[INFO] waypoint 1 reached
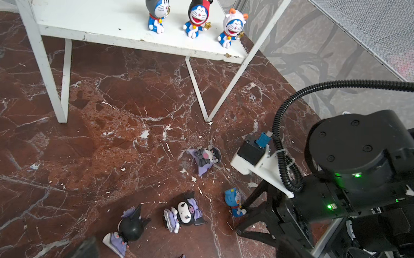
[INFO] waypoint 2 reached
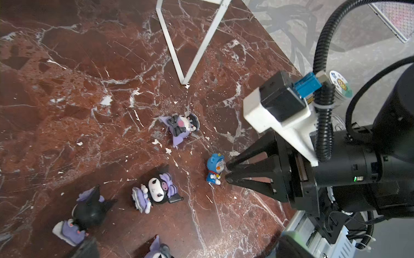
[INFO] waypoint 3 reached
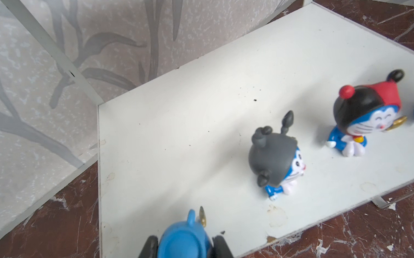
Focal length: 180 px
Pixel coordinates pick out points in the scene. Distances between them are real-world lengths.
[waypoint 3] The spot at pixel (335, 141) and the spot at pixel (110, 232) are 17.7 centimetres apart.
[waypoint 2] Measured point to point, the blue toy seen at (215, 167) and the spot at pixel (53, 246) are 23.2 centimetres apart.
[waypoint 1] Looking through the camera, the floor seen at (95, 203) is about 25.3 centimetres away.
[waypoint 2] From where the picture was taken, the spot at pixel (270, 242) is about 31.2 centimetres away.
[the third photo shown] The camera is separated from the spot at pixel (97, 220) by 31.0 centimetres.
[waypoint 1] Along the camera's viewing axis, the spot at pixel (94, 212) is 24.6 centimetres out.
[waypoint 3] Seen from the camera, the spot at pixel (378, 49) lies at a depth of 18.5 centimetres.
